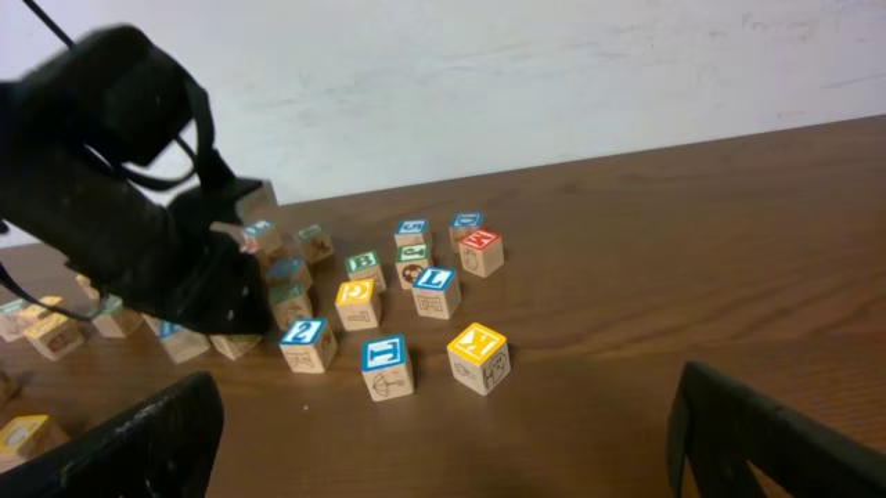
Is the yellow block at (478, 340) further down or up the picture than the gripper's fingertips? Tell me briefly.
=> The yellow block at (478, 340) is further up in the picture.
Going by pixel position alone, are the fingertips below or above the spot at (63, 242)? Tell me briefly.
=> The fingertips appear below the spot at (63, 242) in the photo.
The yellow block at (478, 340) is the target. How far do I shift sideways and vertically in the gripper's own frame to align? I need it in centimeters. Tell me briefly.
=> It's 2.5 centimetres to the right and 11.1 centimetres down.
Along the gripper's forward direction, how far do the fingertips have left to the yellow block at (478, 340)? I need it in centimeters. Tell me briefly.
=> About 17.6 centimetres, forward only.
